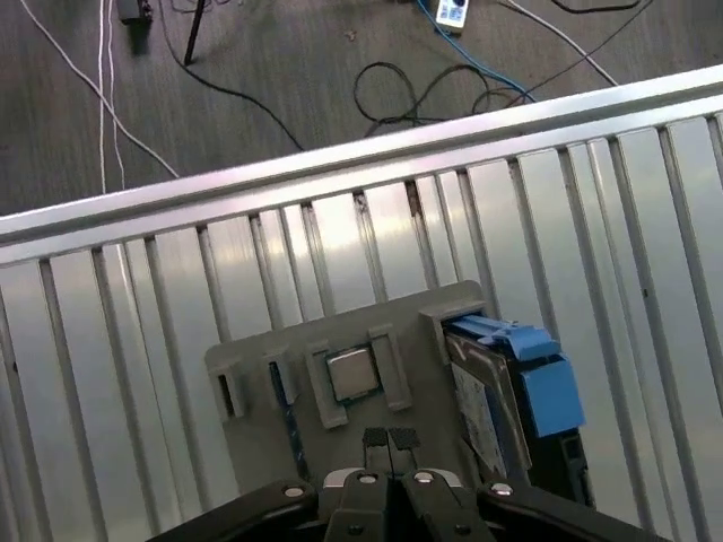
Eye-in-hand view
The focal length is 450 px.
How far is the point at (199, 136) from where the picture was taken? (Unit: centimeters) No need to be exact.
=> roughly 119cm
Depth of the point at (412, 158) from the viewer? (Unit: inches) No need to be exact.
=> roughly 14in
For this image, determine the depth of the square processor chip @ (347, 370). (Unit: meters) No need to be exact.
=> roughly 0.31m
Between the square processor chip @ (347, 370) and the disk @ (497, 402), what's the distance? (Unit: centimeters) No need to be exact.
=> roughly 13cm
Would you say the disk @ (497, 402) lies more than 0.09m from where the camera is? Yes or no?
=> yes
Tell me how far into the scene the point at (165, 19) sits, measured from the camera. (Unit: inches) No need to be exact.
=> roughly 47in
